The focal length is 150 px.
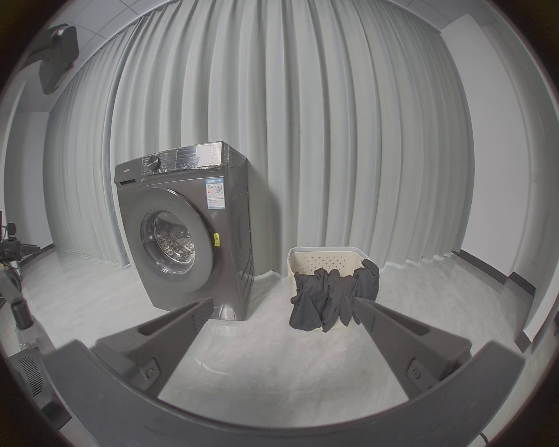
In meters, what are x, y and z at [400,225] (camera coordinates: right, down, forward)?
(0.994, 0.021, 1.047)

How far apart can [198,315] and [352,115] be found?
1.143m

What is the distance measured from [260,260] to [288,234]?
282 millimetres

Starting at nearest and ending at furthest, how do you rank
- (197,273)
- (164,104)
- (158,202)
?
1. (158,202)
2. (197,273)
3. (164,104)

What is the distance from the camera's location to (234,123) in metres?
0.863

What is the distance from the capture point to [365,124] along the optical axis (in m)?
0.830

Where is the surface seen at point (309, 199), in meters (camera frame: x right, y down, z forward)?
(0.195, -0.158, 0.981)

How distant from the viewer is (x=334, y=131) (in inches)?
33.73

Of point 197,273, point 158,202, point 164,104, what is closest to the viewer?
point 158,202

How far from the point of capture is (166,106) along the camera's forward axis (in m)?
0.739

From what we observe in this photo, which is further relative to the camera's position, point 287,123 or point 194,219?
point 287,123

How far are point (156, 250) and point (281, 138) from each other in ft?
3.035

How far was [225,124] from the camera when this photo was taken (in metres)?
0.833

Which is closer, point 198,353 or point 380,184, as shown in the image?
point 198,353

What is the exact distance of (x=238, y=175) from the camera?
672 millimetres

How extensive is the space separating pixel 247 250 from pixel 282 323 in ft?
1.494

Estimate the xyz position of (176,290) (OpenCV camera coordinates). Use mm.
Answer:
(-481, 313, 590)

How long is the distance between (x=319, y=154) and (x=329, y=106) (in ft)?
1.133

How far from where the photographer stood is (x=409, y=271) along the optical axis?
3.374 ft

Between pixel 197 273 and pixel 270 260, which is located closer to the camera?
pixel 197 273

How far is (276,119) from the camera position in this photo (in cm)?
82.7

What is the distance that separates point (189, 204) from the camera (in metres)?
0.481

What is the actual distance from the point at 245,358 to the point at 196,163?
0.809 m
